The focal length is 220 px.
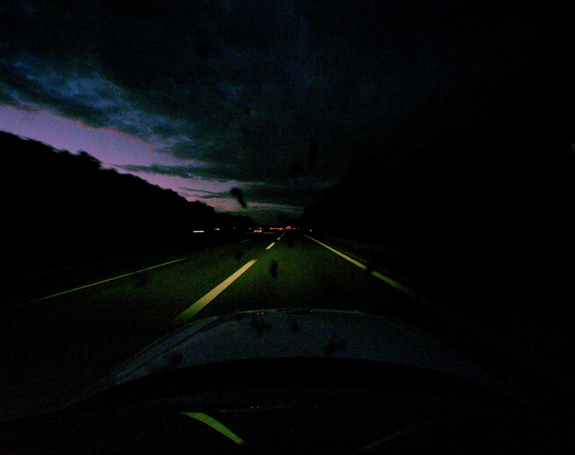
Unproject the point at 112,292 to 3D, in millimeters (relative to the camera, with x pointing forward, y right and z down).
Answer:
(5404, -4492, 1628)

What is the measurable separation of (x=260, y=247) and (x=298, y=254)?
5300mm

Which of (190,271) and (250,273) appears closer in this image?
(250,273)

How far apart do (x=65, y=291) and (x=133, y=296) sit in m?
2.11

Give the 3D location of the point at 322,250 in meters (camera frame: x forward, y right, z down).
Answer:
(14.31, 2.04, 1.57)

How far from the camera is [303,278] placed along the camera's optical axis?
6.44 metres

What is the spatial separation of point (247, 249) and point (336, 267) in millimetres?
9128

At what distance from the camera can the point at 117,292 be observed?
5.33m

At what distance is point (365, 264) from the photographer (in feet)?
28.9

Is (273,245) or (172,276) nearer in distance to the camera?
(172,276)

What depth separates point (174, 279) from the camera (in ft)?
21.7

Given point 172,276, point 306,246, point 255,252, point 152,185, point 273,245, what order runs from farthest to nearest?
point 152,185
point 273,245
point 306,246
point 255,252
point 172,276

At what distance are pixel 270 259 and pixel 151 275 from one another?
4.99 metres

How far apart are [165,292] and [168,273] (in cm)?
257

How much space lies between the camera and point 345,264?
8.66 metres

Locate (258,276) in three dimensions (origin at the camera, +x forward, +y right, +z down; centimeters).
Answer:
(680, -103, 157)

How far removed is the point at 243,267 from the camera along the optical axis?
8.51 meters

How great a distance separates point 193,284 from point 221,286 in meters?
0.96

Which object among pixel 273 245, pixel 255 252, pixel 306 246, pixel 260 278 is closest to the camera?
pixel 260 278

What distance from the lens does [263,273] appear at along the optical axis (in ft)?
23.9

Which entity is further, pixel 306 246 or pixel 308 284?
pixel 306 246

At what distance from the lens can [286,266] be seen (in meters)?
8.72

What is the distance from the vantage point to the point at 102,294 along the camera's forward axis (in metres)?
5.23
